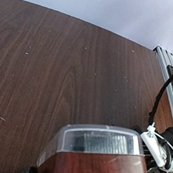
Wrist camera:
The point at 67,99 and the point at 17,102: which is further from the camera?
point at 67,99
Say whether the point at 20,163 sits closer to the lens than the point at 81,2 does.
Yes
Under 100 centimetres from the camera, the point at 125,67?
Yes
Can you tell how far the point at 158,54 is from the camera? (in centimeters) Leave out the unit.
63.0
